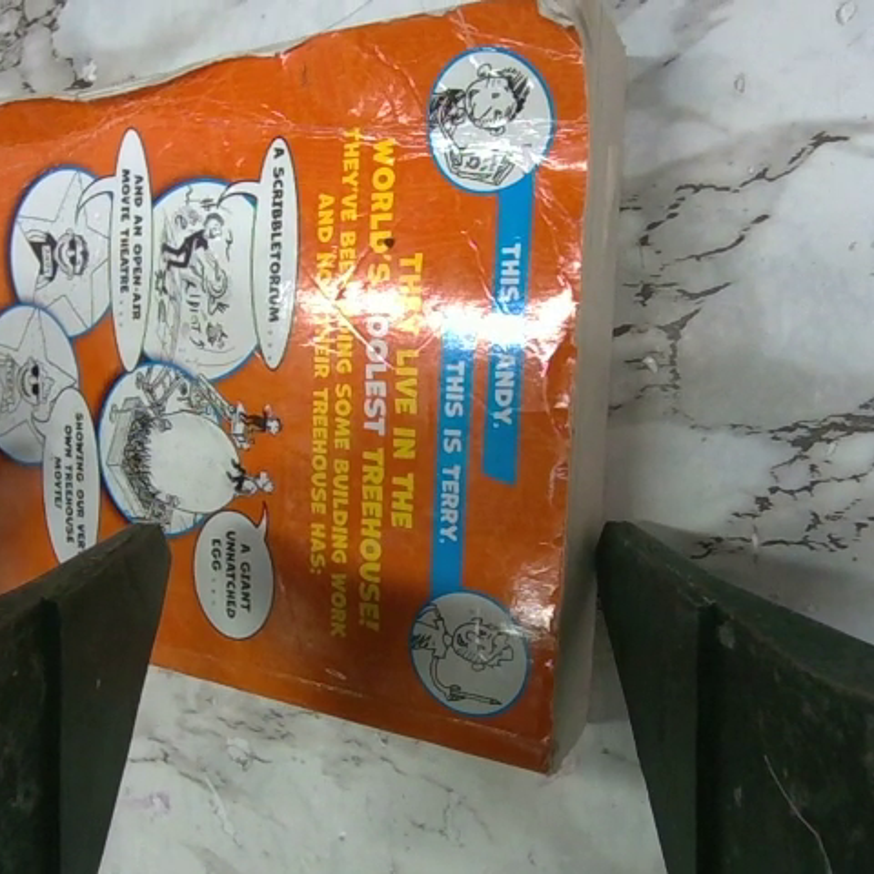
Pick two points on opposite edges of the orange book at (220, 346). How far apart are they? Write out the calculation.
Physical size ≈ 12.7 cm
Endpoints: (206, 677), (234, 59)
Apparent size = √((234 − 206)² + (677 − 59)²) = 619 px
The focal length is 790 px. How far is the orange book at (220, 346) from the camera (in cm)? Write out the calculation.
Depth = focal length × physical size ÷ apparent size = 790 × 12.7 ÷ 619 = 16.2 cm
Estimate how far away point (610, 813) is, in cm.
15.4
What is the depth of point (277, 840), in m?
0.19
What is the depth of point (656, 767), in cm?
11.8
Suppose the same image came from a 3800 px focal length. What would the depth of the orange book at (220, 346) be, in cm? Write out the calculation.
Depth = focal length × physical size ÷ apparent size = 3800 × 12.7 ÷ 619 = 78.0 cm
